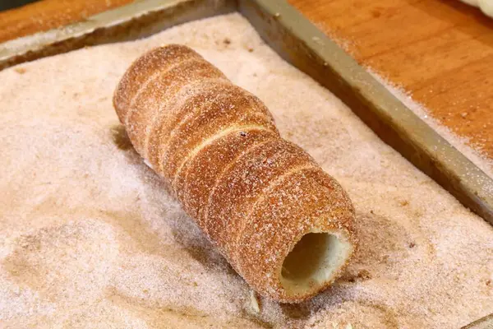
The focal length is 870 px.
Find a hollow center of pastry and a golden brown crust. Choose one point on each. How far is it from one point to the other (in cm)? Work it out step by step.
Hollow center of pastry: at (313, 261), depth ≈ 56.4 cm
Golden brown crust: at (232, 168), depth ≈ 55.9 cm
Difference in the image plane ≈ 8.1 cm
Depth difference = 56.4 - 55.9 = 0.5 cm
Straight-line distance = √(difference in the image plane² + depth difference²) = √(8.1² + 0.5²) = 8.1 cm
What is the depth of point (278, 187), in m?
0.539
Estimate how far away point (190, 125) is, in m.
0.594
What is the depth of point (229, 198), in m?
0.549
